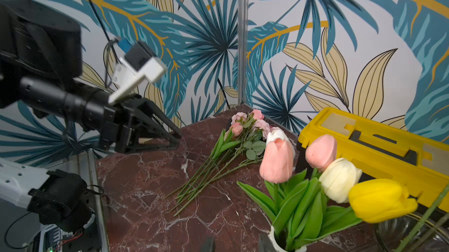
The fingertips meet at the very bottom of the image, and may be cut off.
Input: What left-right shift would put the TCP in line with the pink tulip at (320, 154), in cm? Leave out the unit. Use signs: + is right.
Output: 9.8
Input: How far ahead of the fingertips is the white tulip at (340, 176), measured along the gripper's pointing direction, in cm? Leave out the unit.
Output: 8.5
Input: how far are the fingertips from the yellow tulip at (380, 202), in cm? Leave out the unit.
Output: 13.4
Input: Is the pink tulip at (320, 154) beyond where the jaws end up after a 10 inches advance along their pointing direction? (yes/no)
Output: No
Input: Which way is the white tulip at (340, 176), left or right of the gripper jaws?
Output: right
